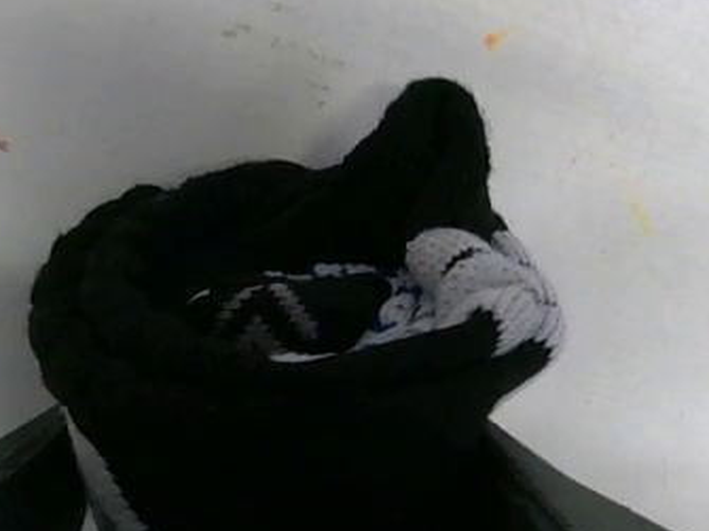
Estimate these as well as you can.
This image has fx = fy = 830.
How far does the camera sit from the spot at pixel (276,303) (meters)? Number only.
0.125

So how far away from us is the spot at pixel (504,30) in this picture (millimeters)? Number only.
189

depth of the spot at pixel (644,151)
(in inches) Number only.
8.7

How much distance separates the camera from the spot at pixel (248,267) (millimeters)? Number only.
136

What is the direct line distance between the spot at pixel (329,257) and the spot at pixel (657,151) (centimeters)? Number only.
12.1

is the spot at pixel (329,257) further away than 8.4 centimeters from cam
yes

